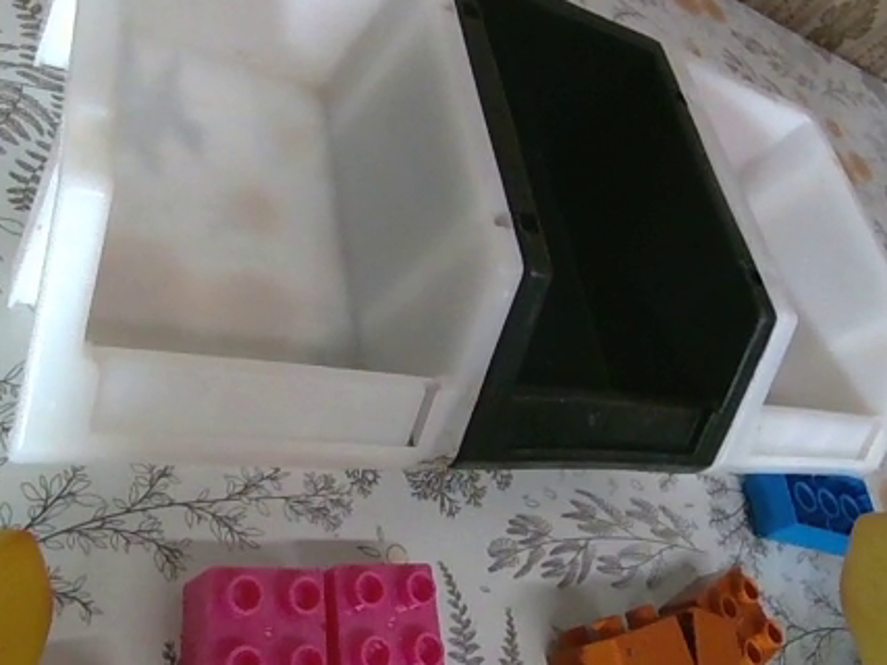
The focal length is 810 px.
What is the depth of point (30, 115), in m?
0.26
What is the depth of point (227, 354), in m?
0.25
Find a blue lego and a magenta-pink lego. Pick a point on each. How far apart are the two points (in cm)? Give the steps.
Blue lego: pixel (798, 510), depth ≈ 34.1 cm
Magenta-pink lego: pixel (252, 620), depth ≈ 19.6 cm
Offset across the image ≈ 20.1 cm
Depth offset = 34.1 - 19.6 = 14.5 cm
Straight-line distance = √(offset across the image² + depth offset²) = √(20.1² + 14.5²) = 24.8 cm
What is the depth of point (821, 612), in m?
0.35
